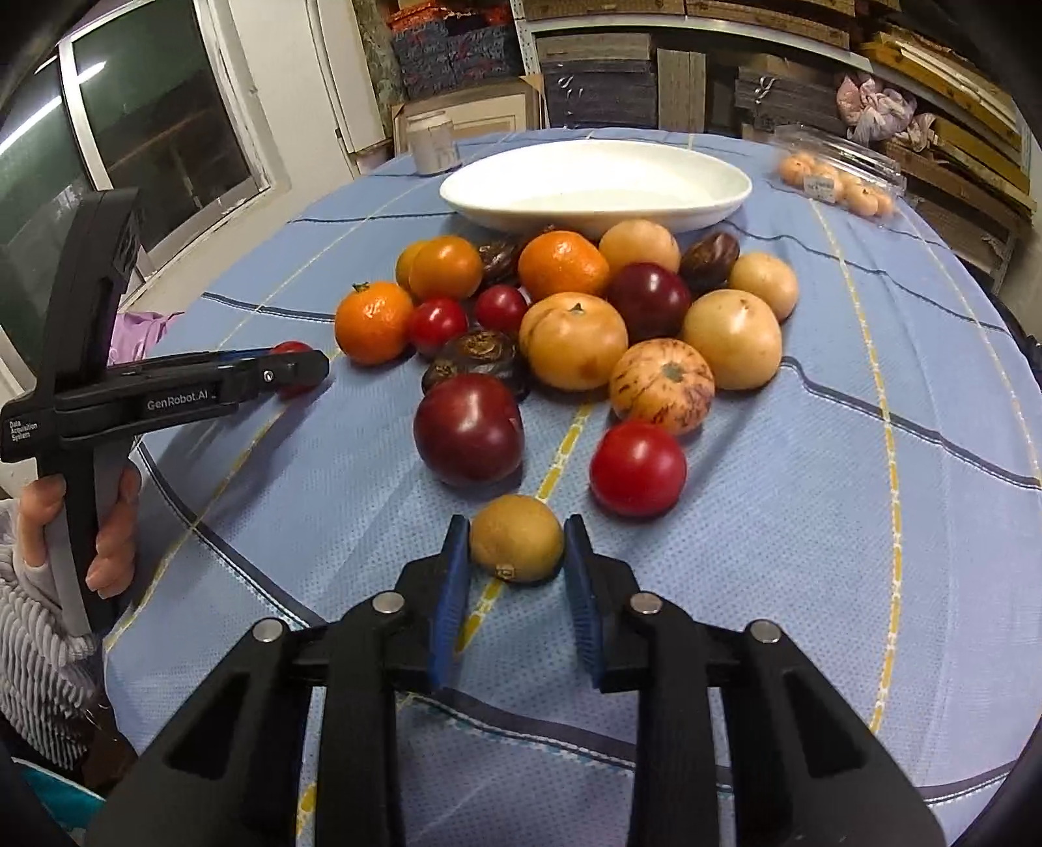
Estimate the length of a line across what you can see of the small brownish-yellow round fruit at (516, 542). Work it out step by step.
Actual span ≈ 2.7 cm
Edge pixels: (513, 583), (520, 495)
Span in the image = √((520 - 513)² + (583 - 495)²) = 88 px
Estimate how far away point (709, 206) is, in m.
0.193
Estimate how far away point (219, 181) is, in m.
0.907
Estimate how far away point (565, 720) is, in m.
0.091
